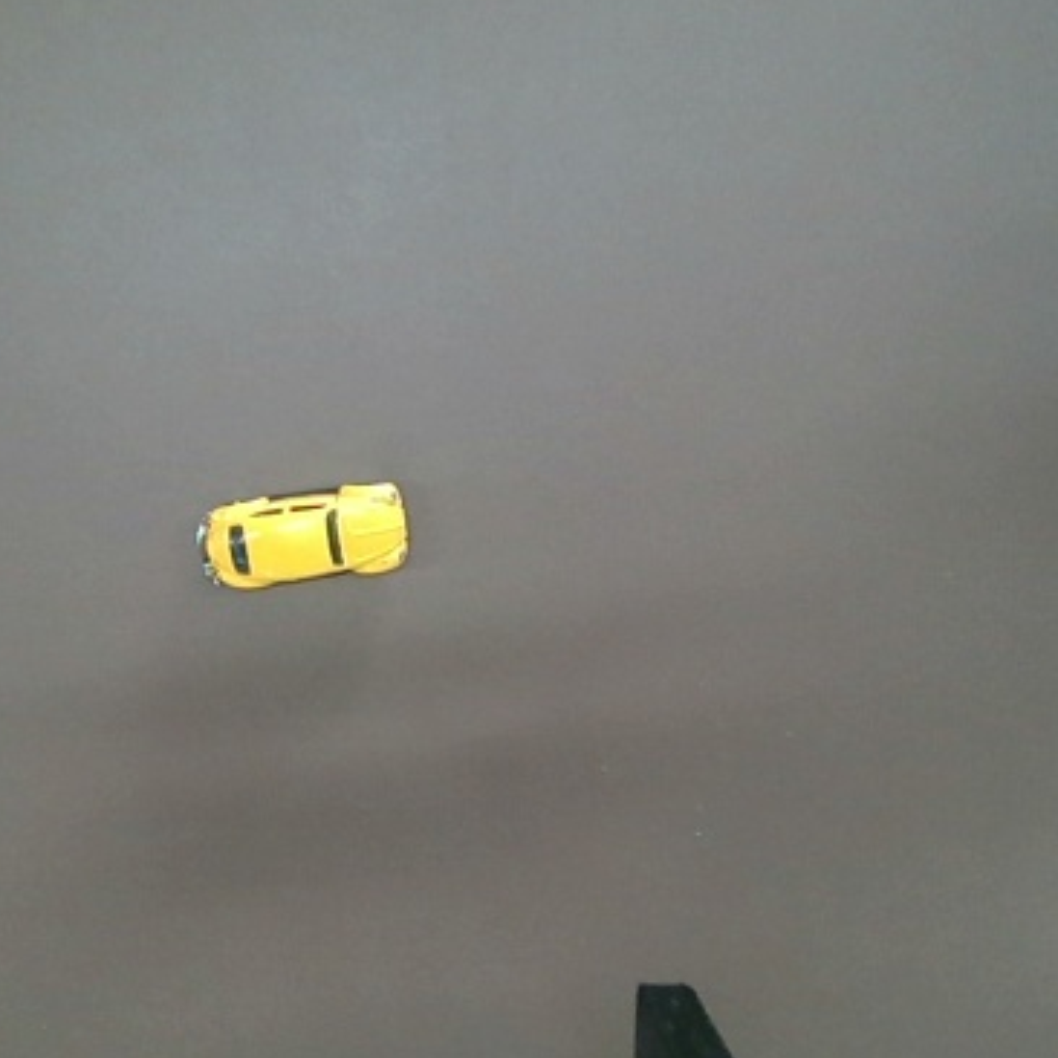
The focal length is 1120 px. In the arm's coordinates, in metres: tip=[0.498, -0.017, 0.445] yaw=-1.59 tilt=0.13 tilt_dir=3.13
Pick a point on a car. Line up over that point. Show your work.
Car: at (307, 536)
Spot straight below the gripper: (357, 521)
Offset right in the image: about -0.025 m
Offset up in the image: about -0.005 m
Image right, in the arm's axes = (cos(yaw), sin(yaw)) = (cos(-1.59), sin(-1.59)) = (-0.019, -1.000)
Image up, in the arm's axes = (-sin(yaw), cos(yaw)) = (1.000, -0.019)
Move = offset right * image right + offset up * image up = -0.025 * (-0.019, -1.000) + (-0.005) * (1.000, -0.019) = (-0.005, 0.025) m
Goal = tip + move = (0.498, -0.017) + (-0.005, 0.025) = (0.493, 0.008) m
Distance to move = sqrt((-0.005)^2 + 0.025^2) = 0.025 m
Lined up before the move (within 0.02 m)? 0.025 >= 0.02, so no
